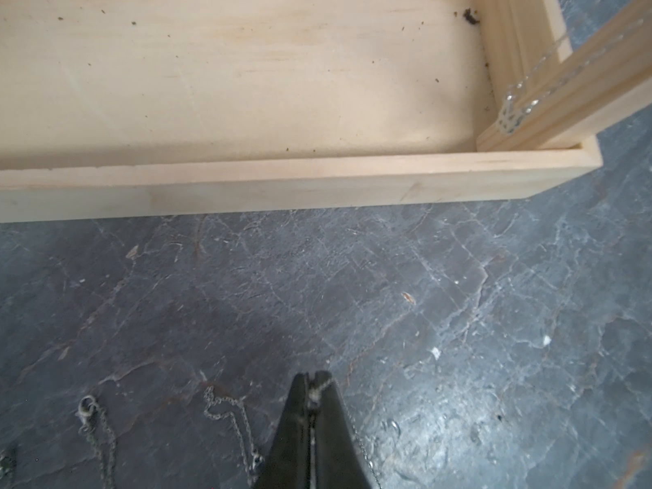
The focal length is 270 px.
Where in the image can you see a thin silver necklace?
[313, 395]

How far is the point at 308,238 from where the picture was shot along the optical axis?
131 millimetres

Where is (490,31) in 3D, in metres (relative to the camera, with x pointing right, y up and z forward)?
(0.089, 0.109, 0.152)

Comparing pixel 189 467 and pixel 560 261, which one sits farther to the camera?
pixel 560 261

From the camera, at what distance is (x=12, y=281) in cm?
11.3

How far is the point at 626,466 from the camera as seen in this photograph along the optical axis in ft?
0.426

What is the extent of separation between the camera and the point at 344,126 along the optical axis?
141 mm

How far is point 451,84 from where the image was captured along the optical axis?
5.95 inches

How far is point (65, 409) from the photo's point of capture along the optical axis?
10.8cm

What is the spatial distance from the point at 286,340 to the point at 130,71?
0.150m

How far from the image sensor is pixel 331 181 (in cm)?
10.3

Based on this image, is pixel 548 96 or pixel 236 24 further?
pixel 236 24

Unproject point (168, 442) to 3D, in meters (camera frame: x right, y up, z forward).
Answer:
(-0.065, -0.076, 0.110)

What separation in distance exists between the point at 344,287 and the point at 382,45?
4.96 inches

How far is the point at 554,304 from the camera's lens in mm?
139

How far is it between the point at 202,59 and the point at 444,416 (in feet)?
0.655

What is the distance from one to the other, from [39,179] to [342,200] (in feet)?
0.369
